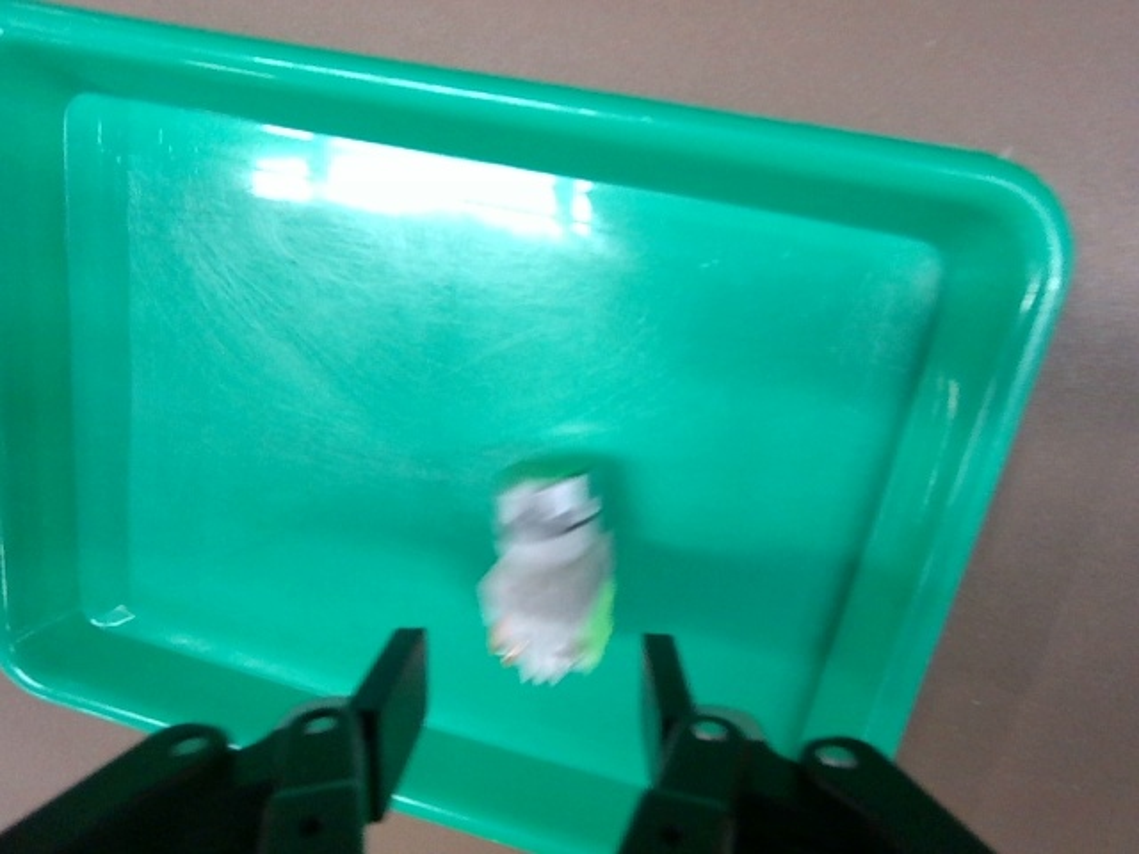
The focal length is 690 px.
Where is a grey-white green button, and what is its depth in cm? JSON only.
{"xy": [554, 580], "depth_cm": 21.7}
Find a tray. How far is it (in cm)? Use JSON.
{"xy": [214, 287], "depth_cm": 24.3}
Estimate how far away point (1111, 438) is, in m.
0.204
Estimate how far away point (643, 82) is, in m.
0.202
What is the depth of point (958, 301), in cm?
19.5
